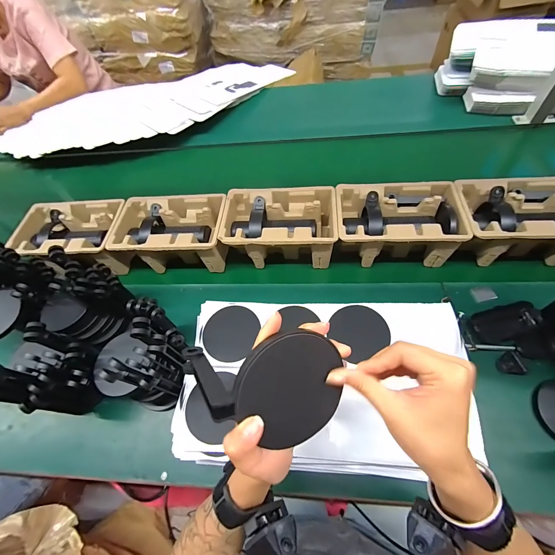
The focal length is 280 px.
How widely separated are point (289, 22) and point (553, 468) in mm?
2050

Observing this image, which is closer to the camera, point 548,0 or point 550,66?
point 550,66

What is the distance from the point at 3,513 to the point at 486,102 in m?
1.560

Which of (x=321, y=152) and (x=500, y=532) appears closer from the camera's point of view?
(x=500, y=532)

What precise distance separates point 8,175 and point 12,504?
3.311 feet

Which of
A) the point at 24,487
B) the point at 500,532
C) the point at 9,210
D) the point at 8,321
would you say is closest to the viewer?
the point at 500,532

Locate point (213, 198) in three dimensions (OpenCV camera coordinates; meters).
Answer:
(-0.138, -0.170, 0.609)

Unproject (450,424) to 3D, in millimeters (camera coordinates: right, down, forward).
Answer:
(125, 106, 207)

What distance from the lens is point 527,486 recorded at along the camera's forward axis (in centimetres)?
39.1

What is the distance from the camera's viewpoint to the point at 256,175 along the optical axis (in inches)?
38.67

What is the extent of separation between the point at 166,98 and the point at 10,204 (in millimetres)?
756

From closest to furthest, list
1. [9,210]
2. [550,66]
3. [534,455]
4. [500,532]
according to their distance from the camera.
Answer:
[500,532] → [534,455] → [550,66] → [9,210]

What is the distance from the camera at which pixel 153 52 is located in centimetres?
150.7

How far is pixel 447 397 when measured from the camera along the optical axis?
0.676 ft

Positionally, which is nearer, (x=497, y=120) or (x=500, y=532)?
(x=500, y=532)

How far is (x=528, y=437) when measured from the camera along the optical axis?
1.327 feet

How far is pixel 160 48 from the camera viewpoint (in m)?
1.488

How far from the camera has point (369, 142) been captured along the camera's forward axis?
869mm

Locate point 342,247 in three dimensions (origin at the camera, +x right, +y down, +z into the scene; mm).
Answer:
(137, -63, 598)

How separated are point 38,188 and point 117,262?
29.42 inches

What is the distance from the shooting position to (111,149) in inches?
34.19

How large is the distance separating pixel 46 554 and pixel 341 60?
2.371m

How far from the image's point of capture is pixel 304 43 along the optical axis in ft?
5.387
